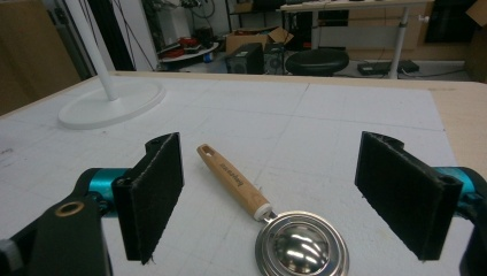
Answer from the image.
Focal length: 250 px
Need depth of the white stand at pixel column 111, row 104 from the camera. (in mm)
500 mm

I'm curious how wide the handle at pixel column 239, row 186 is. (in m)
0.021 m

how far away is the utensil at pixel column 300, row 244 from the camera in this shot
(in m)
0.202 m

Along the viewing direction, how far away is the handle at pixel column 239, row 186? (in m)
0.244 m

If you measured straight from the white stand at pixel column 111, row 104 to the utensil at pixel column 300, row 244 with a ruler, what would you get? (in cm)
45.7 cm

